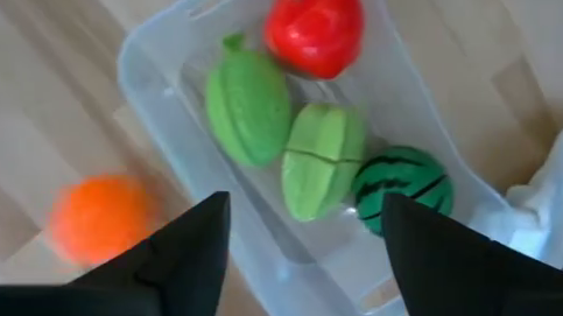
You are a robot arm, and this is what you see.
How far is the point at (199, 153) from me, looking through this camera? Tell me briefly.
Roughly 26.6 centimetres from the viewpoint.
Distance of the point at (382, 297) from the lens? Answer in a sentence.
The depth is 30.3 centimetres.
How far away does the point at (36, 114) sit from the point where this was shot? Answer in a sentence.
It's roughly 24.9 centimetres from the lens.
Let me know whether the point at (427, 283) is farther from the camera than 5 centimetres.
Yes.
Looking at this photo, is the point at (385, 62) or the point at (237, 138) farther from where the picture was taken? Answer in a sentence.
The point at (385, 62) is deeper.
